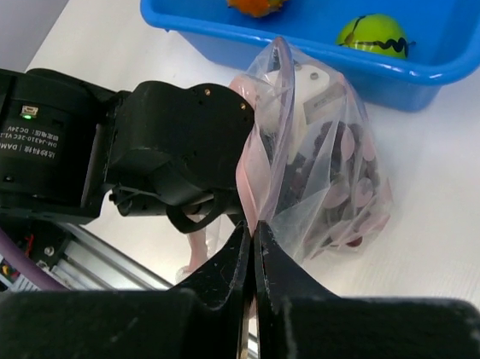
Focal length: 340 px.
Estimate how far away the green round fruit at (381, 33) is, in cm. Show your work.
Real size ~ 6.7 cm
Edge pixels: (345, 26), (406, 39)
Size in pixels = sqrt((406 - 345)**2 + (39 - 26)**2) = 62 px
Distance from the camera = focal length * real size / size in pixels = 340 * 6.7 / 62 = 36.7 cm
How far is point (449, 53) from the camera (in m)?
0.345
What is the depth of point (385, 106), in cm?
40.9
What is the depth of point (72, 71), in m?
0.614
